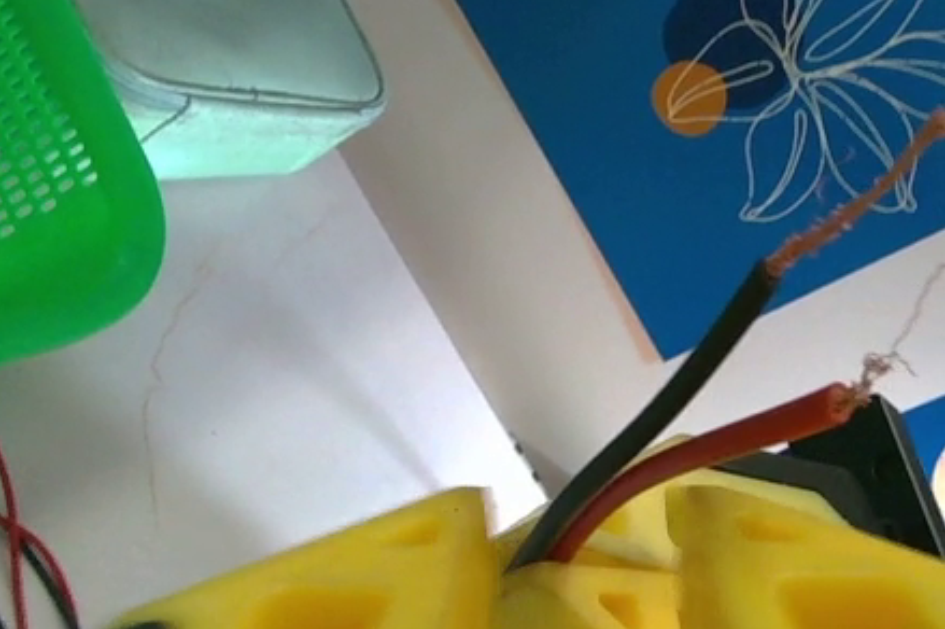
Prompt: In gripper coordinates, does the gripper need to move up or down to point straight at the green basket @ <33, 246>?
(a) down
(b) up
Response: (a) down

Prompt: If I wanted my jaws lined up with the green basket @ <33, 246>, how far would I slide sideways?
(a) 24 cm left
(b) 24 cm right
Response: (a) 24 cm left

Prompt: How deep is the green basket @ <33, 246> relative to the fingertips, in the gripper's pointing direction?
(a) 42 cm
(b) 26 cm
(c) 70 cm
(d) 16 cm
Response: (b) 26 cm

